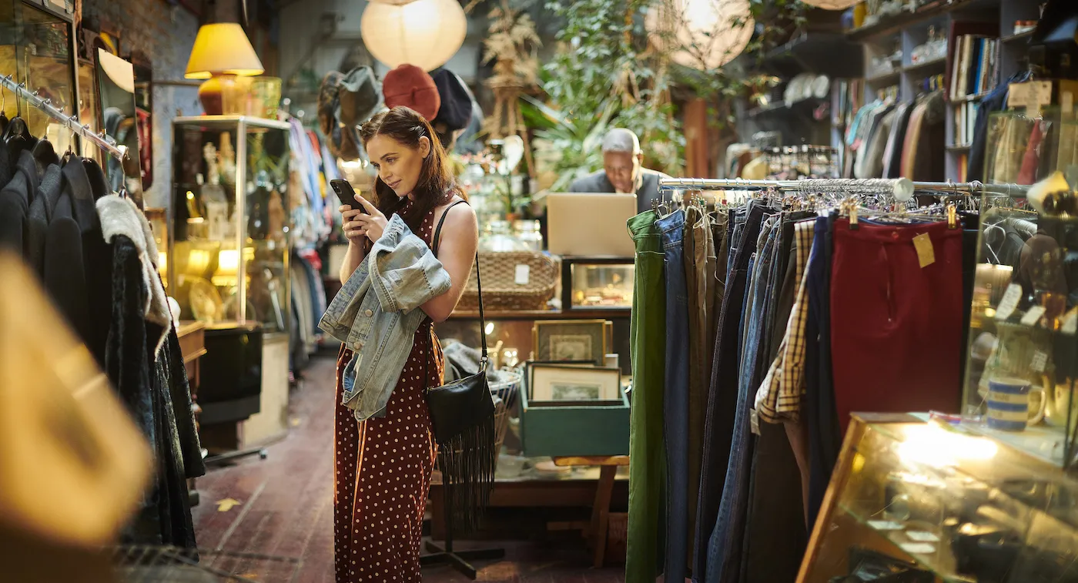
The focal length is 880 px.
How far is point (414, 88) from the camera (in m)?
3.701
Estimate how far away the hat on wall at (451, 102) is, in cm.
407.0
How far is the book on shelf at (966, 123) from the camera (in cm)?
548.4
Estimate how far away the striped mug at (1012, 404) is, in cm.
156.5
